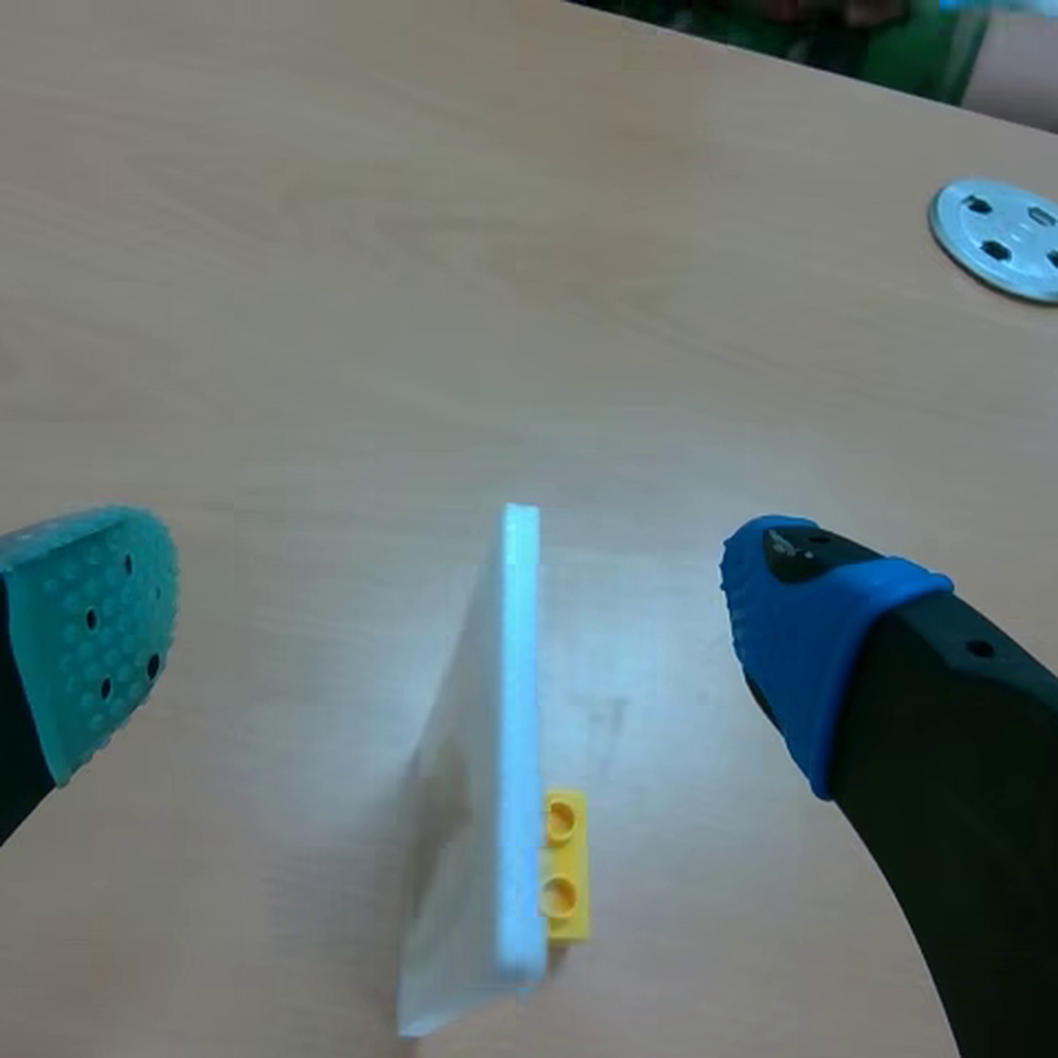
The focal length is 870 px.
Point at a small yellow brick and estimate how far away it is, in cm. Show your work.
Location: (563, 862)
Opposite edges: (565, 790), (565, 944)
Span in the image = 944 - 790 = 154 px
Physical span ≈ 3.4 cm
Distance = focal length * physical span / span in the image = 870 * 3.4 / 154 = 19.2 cm
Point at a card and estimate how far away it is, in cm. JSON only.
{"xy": [483, 794], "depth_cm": 11.2}
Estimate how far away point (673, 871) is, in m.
0.218
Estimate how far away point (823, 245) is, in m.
0.360
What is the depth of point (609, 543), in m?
0.265
